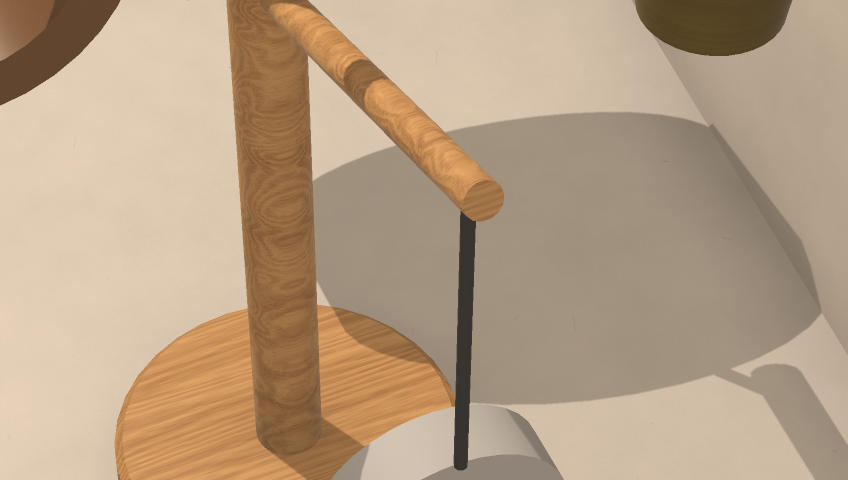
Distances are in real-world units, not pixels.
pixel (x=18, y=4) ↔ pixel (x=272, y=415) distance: 20.0 cm
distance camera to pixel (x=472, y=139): 97.0 cm
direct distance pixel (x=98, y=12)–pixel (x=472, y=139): 30.7 cm
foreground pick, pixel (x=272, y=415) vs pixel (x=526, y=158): pixel (x=272, y=415)
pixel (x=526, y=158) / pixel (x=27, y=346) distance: 20.9 cm
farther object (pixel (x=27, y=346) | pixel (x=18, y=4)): pixel (x=27, y=346)
